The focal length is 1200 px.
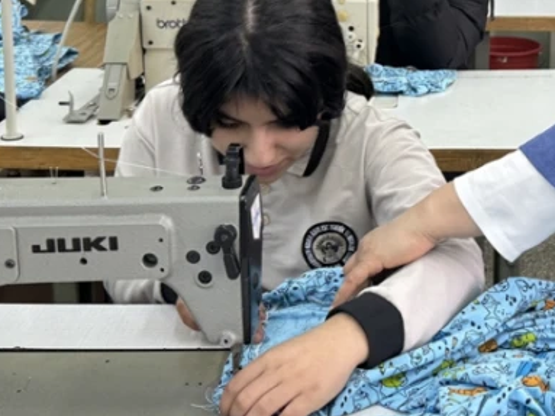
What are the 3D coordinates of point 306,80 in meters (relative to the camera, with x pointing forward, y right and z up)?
(1.38, 0.03, 0.15)

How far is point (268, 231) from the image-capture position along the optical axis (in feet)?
5.34

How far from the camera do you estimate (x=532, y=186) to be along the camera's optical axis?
3.53 feet

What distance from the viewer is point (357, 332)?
120 cm

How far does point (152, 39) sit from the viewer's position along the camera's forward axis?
244 centimetres

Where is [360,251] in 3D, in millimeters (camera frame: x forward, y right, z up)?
(1232, 85, -45)

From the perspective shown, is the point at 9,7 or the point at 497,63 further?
the point at 497,63

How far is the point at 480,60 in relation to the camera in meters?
3.40

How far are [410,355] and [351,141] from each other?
1.42 feet

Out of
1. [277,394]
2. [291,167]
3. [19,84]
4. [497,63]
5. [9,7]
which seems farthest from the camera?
[497,63]

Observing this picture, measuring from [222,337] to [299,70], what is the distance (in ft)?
1.12

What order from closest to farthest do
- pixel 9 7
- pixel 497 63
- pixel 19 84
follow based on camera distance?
1. pixel 9 7
2. pixel 19 84
3. pixel 497 63

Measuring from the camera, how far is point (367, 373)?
1214mm

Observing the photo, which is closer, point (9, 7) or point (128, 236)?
point (128, 236)

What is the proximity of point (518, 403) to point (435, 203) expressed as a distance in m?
0.21

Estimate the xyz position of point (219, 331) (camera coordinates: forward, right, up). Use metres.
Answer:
(1.20, -0.05, -0.12)

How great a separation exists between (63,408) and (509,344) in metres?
0.46

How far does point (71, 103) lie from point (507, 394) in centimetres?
169

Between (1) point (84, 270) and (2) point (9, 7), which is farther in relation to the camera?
(2) point (9, 7)

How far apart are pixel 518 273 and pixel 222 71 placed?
1.90m

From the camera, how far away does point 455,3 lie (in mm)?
2930

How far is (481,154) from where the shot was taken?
7.35 feet

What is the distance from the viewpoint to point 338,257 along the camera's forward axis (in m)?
1.56
